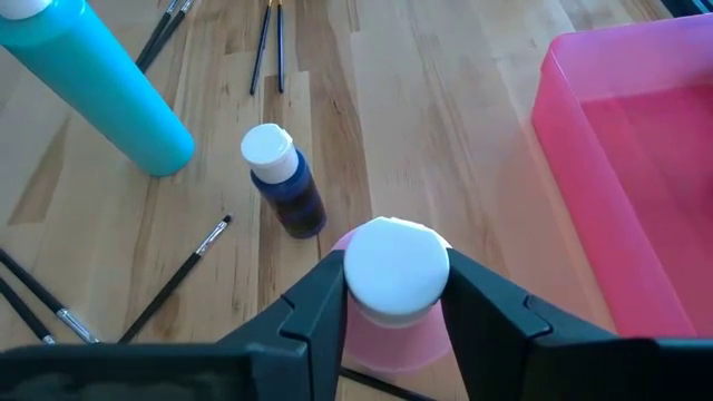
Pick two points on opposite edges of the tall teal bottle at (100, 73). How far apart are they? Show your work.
Real size ≈ 4.8 cm
Opposite edges: (72, 105), (123, 48)
Size in the image = √((123 - 72)² + (105 - 48)²) = 76 px
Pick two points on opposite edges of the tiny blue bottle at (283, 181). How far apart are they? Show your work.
Real size ≈ 3.1 cm
Opposite edges: (261, 192), (309, 169)
Size in the image = √((309 - 261)² + (192 - 169)²) = 53 px
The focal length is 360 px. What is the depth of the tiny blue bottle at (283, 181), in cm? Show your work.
Depth = focal length · real size / size in the image = 360 · 3.1 / 53 = 21.1 cm
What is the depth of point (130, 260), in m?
0.274
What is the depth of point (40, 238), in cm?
28.9
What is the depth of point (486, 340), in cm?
7.2
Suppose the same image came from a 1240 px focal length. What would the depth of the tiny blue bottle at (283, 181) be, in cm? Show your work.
Depth = focal length · real size / size in the image = 1240 · 3.1 / 53 = 72.5 cm
